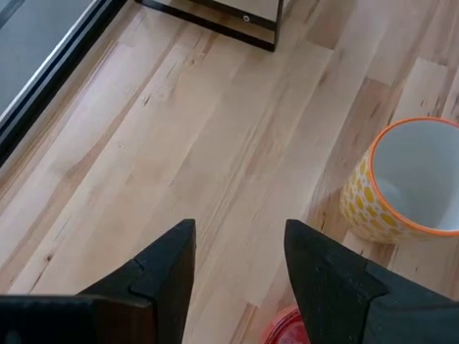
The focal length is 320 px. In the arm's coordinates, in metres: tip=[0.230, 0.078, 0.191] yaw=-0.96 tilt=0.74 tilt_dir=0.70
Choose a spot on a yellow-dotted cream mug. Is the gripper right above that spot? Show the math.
Yellow-dotted cream mug: at (424, 190)
Where the gripper would land: (246, 280)
Offset right in the image ≈ 0.157 m
Offset up in the image ≈ 0.071 m
Image right, in the arm's axes = (cos(yaw), sin(yaw)) = (cos(-0.96), sin(-0.96)) = (0.574, -0.819)
Image up, in the arm's axes = (-sin(yaw), cos(yaw)) = (0.819, 0.574)
Move = offset right × image right + offset up × image up = 0.157 × (0.574, -0.819) + 0.071 × (0.819, 0.574) = (0.148, -0.088) m
Target = tip + move = (0.230, 0.078) + (0.148, -0.088) = (0.378, -0.010) m
Length of the move = √(0.148² + (-0.088)²) = 0.172 m
Lined up (within 0.02 m)? 0.172 ≥ 0.02, so no
